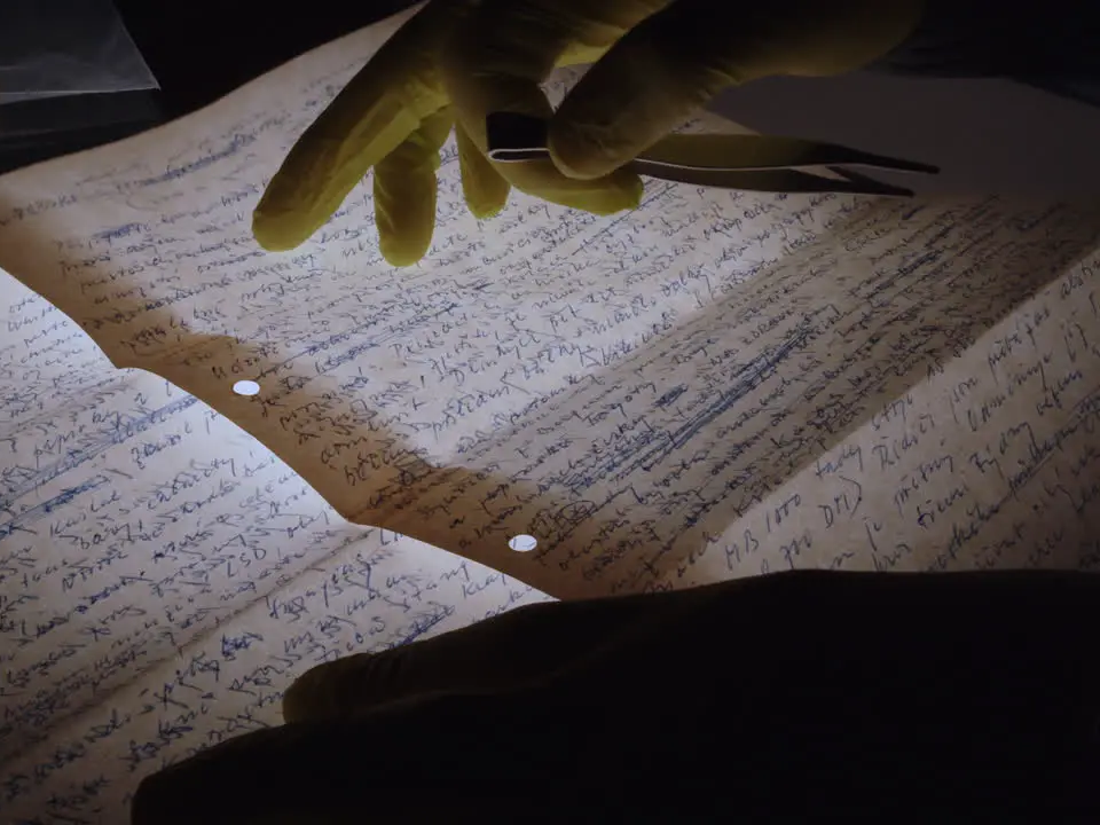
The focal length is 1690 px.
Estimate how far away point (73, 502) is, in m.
0.385
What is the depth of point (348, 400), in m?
0.417
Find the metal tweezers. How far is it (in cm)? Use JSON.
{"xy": [723, 160], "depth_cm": 39.4}
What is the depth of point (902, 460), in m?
0.401
